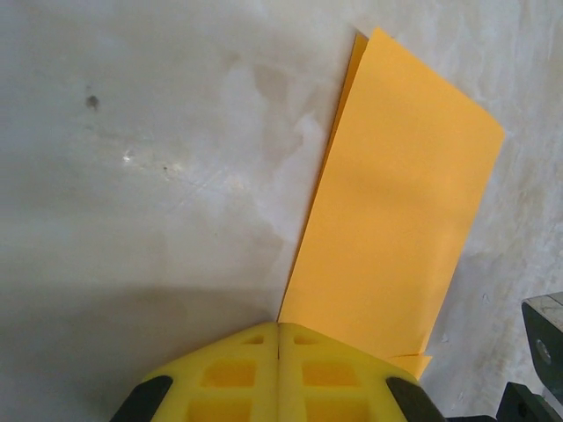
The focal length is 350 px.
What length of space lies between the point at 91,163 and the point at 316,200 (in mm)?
54

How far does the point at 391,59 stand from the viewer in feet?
0.320

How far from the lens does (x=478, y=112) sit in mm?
139

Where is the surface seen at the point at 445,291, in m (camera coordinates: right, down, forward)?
(0.077, 0.035, 0.157)

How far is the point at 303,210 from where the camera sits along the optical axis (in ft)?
0.298

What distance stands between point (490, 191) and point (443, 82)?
8.6cm

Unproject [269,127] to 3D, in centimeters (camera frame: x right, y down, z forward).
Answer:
(-0.1, -1.9, 7.8)

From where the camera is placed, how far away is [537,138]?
0.676ft

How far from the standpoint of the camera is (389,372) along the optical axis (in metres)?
0.066

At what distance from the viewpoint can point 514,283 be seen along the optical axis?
0.253 m

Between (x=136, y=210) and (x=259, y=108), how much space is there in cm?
3.3

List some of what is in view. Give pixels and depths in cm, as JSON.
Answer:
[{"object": "long doubled strip", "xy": [397, 220], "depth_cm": 11.8}]

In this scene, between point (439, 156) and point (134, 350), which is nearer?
point (134, 350)

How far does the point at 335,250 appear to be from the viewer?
101 millimetres

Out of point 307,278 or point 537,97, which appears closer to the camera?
point 307,278

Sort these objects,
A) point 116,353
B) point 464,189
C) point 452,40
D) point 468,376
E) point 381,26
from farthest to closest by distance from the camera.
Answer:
point 468,376
point 464,189
point 452,40
point 381,26
point 116,353

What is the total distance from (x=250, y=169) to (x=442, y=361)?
0.582 feet

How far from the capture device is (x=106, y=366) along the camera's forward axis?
6.6 cm
